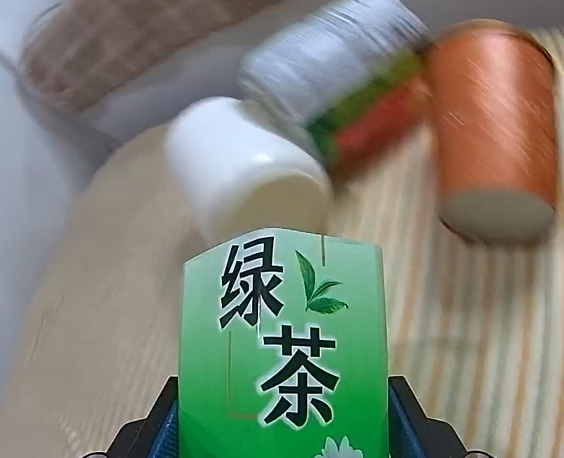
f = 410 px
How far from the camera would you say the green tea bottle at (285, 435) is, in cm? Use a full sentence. The range from the camera to the green tea bottle at (285, 435) is 7.5 centimeters.
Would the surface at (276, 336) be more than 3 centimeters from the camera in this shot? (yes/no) Yes.
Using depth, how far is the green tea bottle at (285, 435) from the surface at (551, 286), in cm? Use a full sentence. A string stretched from the green tea bottle at (285, 435) to the surface at (551, 286) would measure 13.3 centimeters.
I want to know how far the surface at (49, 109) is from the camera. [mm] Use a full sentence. The surface at (49, 109) lies at roughly 499 millimeters from the camera.
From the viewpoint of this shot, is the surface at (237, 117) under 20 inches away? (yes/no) Yes.
